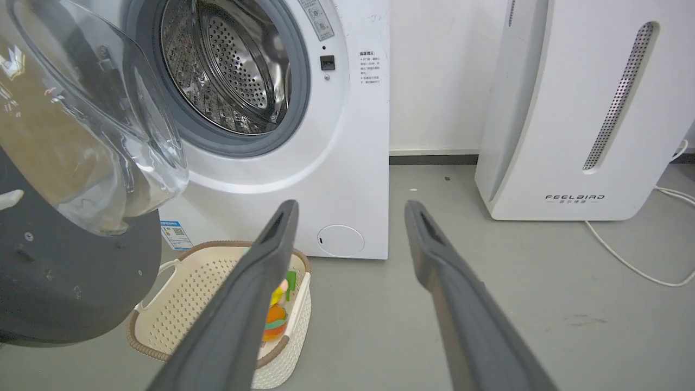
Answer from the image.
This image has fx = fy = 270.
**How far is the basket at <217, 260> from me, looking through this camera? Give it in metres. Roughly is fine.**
0.60 metres

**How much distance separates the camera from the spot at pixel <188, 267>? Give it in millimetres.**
565 millimetres

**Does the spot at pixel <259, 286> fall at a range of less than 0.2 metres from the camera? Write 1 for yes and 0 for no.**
1

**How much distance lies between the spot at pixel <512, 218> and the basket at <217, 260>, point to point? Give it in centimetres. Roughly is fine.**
78 centimetres

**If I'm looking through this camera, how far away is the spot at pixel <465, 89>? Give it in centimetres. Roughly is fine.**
87 centimetres

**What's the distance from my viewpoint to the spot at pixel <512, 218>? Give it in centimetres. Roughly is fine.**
74 centimetres

